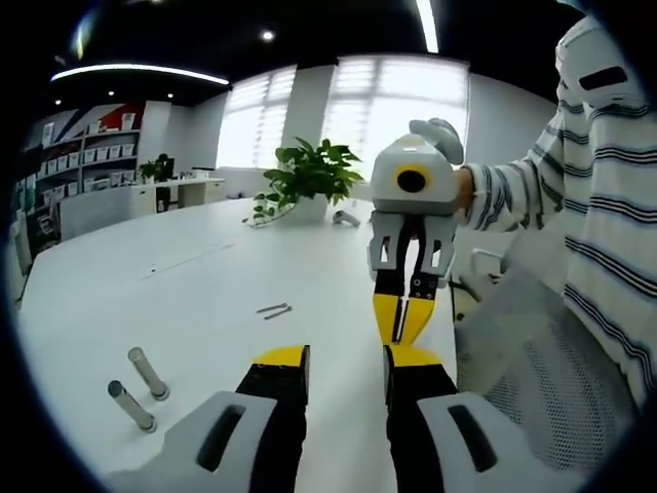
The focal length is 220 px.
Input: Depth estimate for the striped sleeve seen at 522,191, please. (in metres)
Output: 0.22 meters
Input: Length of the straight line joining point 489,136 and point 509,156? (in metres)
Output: 0.32 meters
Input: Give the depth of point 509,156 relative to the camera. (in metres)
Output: 1.70 meters
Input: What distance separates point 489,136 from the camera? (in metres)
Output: 1.75 meters
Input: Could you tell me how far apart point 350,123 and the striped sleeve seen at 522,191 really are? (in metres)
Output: 2.60 meters
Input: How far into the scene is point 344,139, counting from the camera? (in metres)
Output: 2.43 meters
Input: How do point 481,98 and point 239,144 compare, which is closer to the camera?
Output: Point 481,98
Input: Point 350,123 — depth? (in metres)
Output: 2.35 meters
